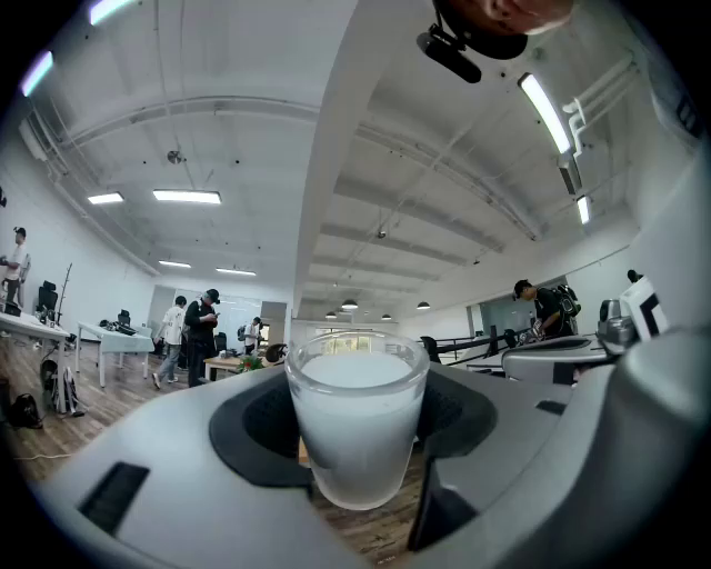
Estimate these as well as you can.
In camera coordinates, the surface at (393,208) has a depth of 320.5 centimeters.
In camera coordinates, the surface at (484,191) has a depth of 231.4 centimeters.
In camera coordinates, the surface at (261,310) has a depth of 570.2 centimeters.
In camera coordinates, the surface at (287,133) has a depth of 186.6 centimeters.
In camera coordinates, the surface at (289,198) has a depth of 313.2 centimeters.
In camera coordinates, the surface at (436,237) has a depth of 457.5 centimeters.
